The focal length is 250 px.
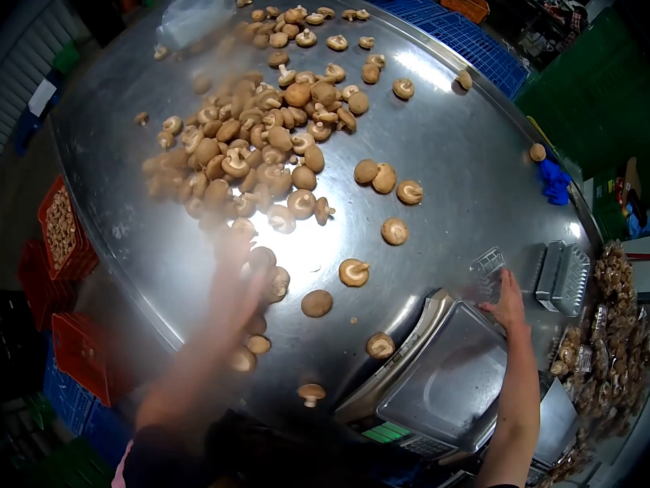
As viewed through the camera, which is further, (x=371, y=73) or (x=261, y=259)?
(x=371, y=73)

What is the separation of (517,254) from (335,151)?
540 mm

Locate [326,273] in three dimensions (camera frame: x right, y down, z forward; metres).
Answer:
(0.004, 0.056, 0.480)

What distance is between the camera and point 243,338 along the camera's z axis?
420mm

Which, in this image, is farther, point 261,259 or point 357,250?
point 357,250

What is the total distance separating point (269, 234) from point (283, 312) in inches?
6.15

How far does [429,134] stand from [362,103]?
7.07 inches

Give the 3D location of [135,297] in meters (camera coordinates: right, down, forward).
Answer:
(-0.399, 0.115, 0.407)

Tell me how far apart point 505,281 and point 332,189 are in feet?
1.423

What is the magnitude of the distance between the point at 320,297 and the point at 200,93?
0.562 metres

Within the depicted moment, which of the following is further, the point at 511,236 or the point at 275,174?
the point at 511,236

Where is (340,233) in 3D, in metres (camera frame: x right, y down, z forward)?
(0.030, -0.020, 0.490)

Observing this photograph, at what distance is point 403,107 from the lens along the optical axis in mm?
524

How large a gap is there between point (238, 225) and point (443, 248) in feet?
1.393

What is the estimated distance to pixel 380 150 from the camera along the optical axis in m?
0.510

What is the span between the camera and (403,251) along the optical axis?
1.610ft

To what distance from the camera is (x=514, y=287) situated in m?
0.426

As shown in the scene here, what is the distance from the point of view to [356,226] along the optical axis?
0.492 meters

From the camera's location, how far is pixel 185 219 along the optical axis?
0.453 m

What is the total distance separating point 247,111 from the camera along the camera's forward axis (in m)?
0.428

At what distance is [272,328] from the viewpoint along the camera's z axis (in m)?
0.460
